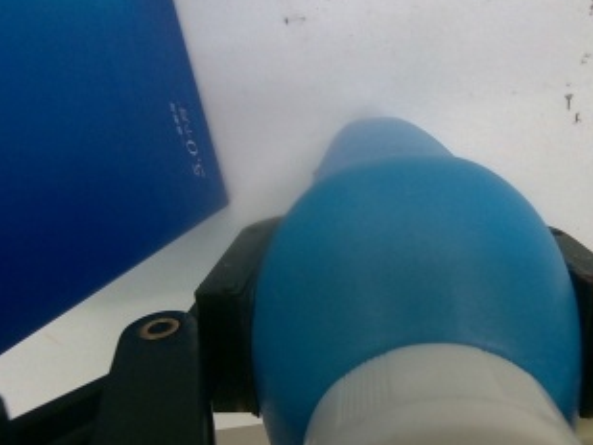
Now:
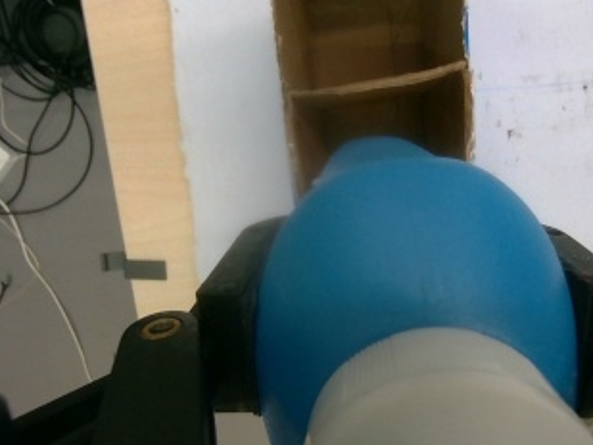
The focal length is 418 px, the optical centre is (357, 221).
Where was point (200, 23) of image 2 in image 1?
out of view
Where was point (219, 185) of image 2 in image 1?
out of view
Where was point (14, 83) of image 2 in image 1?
out of view
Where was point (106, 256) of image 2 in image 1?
out of view
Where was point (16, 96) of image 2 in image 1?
out of view
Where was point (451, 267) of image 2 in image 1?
moved
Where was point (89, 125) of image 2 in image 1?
out of view
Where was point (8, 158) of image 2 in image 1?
out of view
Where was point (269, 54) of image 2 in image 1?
out of view
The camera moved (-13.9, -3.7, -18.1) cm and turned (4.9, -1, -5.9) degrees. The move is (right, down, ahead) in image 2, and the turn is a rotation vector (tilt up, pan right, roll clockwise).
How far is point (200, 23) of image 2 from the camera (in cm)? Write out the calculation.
Same point in image 1: out of view, so can't triangulate
Depth ~ 38.3 cm
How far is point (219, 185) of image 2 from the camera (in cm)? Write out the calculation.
Same point in image 1: out of view, so can't triangulate
Depth ~ 41.0 cm
